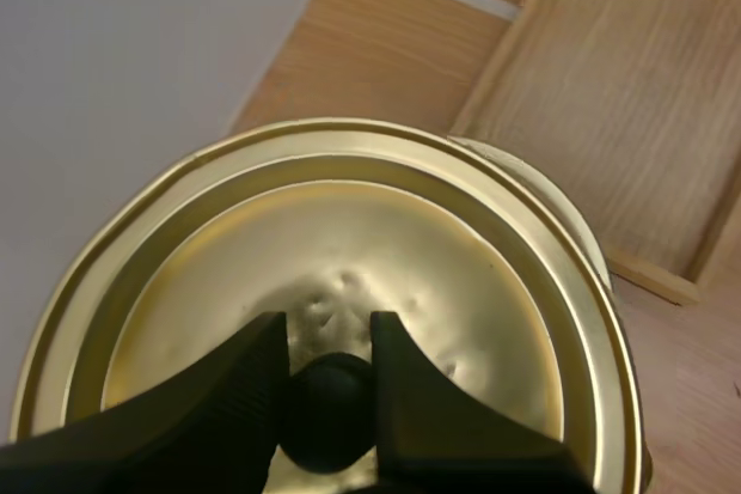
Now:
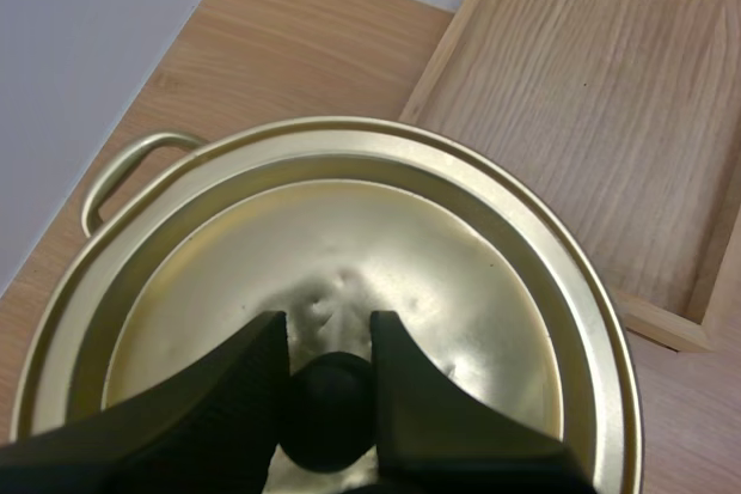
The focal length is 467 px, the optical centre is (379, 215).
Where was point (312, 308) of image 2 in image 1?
moved
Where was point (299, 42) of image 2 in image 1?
[381, 45]
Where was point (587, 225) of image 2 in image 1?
[612, 202]
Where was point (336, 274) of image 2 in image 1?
moved
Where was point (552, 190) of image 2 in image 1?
[584, 173]
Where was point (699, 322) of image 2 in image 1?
[694, 281]
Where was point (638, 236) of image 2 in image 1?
[654, 213]
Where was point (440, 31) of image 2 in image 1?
[499, 37]
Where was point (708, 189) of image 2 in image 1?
[719, 176]
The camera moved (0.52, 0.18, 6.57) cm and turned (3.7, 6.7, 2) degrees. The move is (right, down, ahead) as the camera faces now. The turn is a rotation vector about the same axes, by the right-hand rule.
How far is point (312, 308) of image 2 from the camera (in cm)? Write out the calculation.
In image 1: it moved, so can't triangulate
Depth by eye ≈ 14.4 cm
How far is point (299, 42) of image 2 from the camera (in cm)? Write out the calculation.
In image 1: (381, 45)
Lens distortion: small
Without the rotation = (381, 45) rotated by (-3.7, -6.7, -2) degrees = (321, 78)
Shift in y = 78 − 42 = 36 px
Pixels from centre = 78 − 215 = -137 px
Depth = (focal length × move down − pixels from centre × move ahead) / shift = (467 × 0.18 − (-137) × 6.57) / 36 = (84.06 − (-900.09)) / 36 = 984.15 / 36 = 27.3 cm
